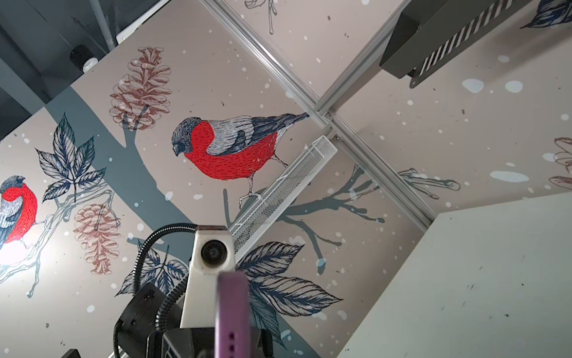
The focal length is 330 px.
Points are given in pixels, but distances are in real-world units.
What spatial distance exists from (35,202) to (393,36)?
84.6 centimetres

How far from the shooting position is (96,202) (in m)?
0.763

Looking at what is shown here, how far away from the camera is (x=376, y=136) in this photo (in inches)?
36.59

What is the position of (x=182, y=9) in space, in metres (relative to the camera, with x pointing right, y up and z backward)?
(-0.313, 0.474, -0.936)

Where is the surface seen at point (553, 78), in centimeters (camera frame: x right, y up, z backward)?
(40.0, 14.4, -58.0)

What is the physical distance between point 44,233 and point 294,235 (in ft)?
2.079

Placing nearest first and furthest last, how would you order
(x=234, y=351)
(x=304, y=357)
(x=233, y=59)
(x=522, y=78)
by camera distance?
1. (x=234, y=351)
2. (x=522, y=78)
3. (x=304, y=357)
4. (x=233, y=59)

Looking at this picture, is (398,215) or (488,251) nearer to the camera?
(488,251)

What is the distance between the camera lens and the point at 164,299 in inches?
12.75

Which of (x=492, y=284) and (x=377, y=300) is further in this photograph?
(x=377, y=300)

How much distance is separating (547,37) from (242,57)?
66.8cm

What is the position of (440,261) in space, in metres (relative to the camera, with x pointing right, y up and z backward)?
(0.328, -0.168, -0.786)

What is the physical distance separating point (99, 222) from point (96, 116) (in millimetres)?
266

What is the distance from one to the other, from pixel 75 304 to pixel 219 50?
0.739 m

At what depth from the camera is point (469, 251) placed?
73.7 cm

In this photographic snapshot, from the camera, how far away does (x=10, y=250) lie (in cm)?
68.2

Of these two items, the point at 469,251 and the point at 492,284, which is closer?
the point at 492,284

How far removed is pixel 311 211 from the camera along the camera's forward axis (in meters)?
0.925

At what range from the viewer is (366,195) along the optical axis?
982 millimetres

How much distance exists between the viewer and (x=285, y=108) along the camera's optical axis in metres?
0.967

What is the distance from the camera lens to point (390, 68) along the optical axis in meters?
0.529

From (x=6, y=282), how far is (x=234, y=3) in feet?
2.964

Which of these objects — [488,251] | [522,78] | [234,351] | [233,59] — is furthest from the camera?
[233,59]
